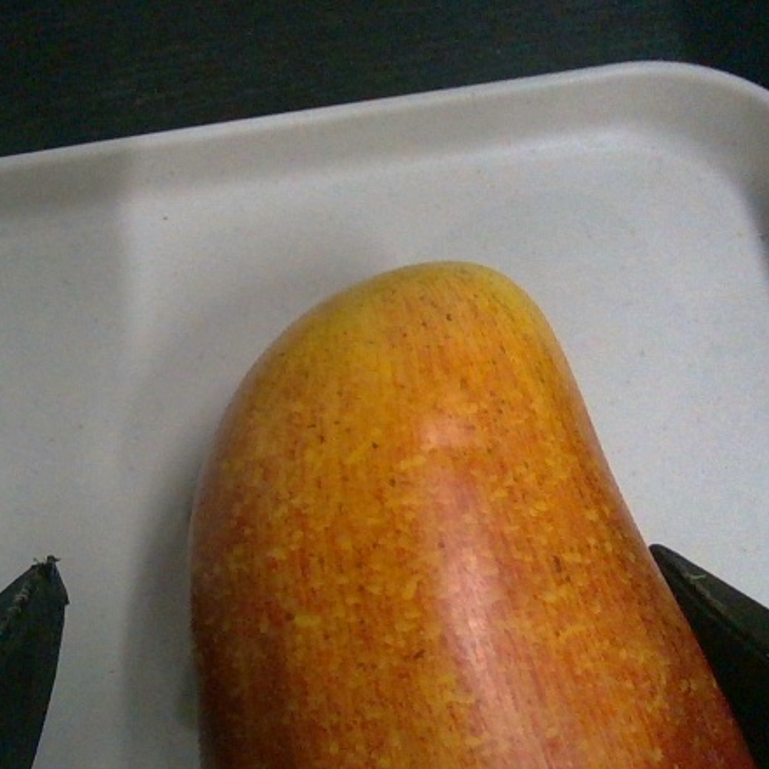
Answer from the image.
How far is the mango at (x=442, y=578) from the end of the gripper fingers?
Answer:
3.6 cm.
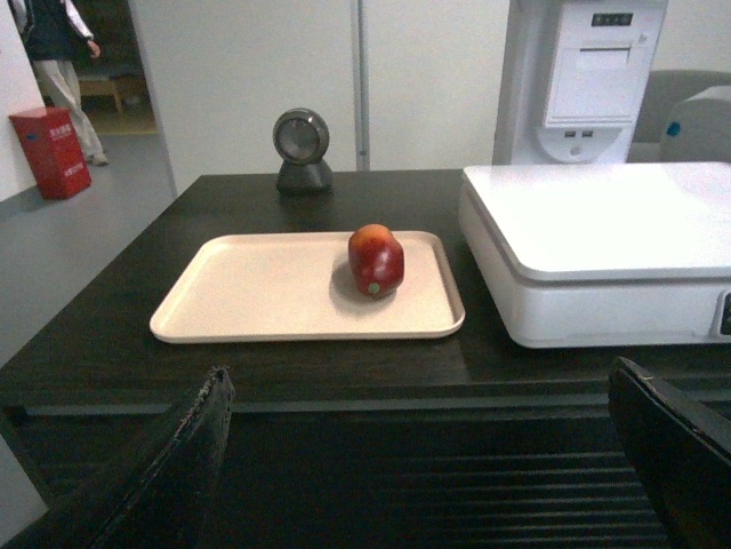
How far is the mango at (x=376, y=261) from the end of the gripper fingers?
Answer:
36.4 cm.
